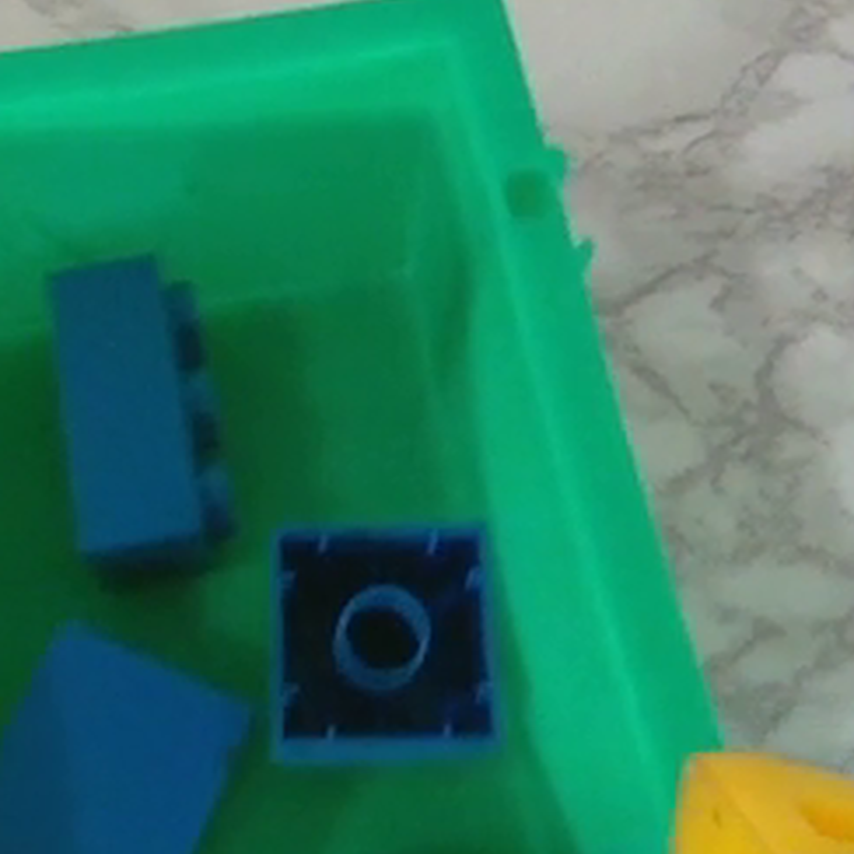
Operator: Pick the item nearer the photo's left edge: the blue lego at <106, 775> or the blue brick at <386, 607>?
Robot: the blue lego
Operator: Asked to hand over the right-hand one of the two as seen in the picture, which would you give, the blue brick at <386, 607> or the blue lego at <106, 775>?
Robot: the blue brick
